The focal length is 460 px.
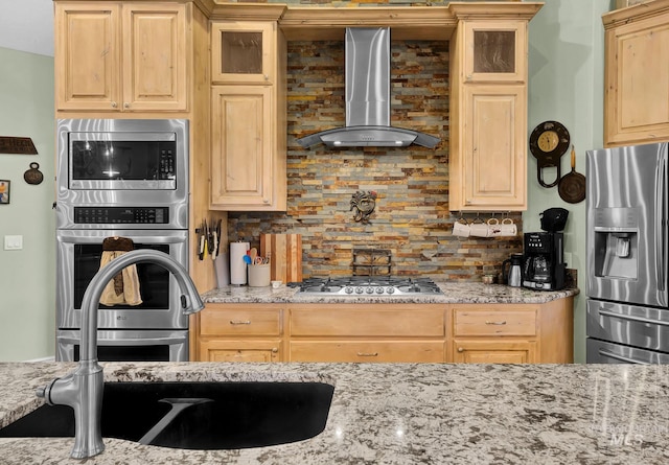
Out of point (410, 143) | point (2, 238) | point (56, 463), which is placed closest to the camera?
point (56, 463)

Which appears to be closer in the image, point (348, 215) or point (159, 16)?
point (159, 16)

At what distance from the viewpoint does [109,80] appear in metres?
2.74

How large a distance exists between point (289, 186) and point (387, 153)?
0.77 m

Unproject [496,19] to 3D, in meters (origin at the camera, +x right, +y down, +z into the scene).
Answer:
(1.05, -1.38, 2.97)

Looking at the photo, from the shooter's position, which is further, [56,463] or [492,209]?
[492,209]

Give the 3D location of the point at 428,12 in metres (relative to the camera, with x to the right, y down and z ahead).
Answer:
(0.62, -1.46, 3.05)

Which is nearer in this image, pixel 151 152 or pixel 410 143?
pixel 151 152

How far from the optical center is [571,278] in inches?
123

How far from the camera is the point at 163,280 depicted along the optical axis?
2717 mm

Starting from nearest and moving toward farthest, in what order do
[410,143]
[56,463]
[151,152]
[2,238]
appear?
[56,463]
[151,152]
[410,143]
[2,238]

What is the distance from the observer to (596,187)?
283 centimetres

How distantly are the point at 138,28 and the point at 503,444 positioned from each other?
2.88 meters

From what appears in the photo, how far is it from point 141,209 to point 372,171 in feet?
5.33

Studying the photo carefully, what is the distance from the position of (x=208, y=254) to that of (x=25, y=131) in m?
2.44

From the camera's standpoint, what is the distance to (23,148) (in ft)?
13.2

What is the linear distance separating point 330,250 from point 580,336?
1790mm

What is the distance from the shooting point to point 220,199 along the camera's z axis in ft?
9.84

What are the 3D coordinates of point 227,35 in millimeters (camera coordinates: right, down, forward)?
(-707, -1304, 3031)

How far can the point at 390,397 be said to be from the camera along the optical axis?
1038mm

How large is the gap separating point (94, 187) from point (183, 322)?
95 centimetres

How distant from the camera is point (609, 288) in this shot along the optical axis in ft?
9.11

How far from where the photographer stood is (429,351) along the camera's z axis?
2.72 metres
